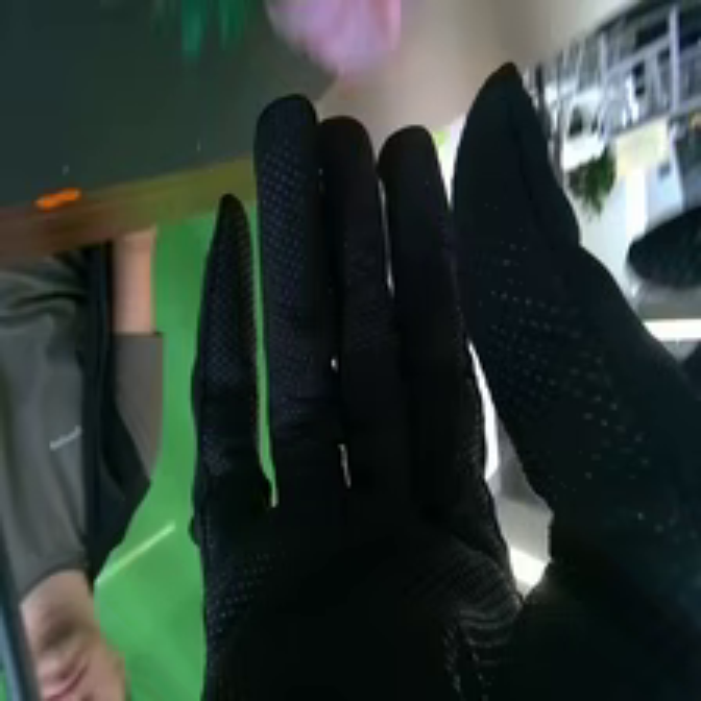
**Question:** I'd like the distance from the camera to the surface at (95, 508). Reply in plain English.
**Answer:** 0.649 meters.

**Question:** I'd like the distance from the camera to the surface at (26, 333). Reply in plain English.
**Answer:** 0.566 meters.

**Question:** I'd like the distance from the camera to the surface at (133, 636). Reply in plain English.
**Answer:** 1.042 meters.

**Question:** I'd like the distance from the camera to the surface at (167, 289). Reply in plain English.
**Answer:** 1.113 meters.

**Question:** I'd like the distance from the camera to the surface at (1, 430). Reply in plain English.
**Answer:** 0.554 meters.

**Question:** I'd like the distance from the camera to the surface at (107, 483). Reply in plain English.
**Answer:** 0.654 meters.

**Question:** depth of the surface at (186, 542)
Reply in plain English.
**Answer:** 1.147 meters, roughly.

